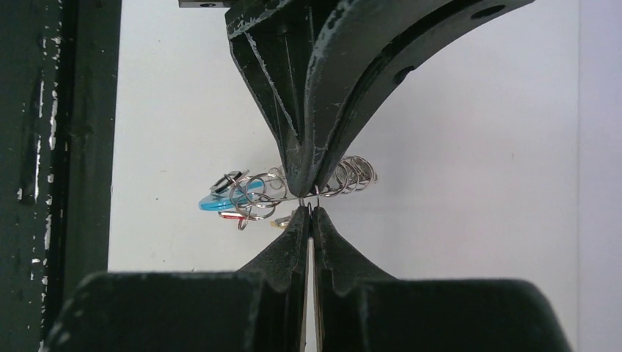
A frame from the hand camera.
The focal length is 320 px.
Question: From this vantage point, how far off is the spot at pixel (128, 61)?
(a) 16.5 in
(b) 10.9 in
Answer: b

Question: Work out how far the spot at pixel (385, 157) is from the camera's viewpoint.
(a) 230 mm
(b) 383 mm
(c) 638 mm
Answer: b

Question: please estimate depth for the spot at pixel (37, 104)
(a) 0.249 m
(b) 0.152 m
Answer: a

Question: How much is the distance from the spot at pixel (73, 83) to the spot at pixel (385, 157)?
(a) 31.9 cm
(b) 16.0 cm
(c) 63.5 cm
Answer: a

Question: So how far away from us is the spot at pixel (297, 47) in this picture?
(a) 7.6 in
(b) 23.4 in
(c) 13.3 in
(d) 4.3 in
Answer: d

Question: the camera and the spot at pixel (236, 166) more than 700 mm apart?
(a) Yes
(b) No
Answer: b

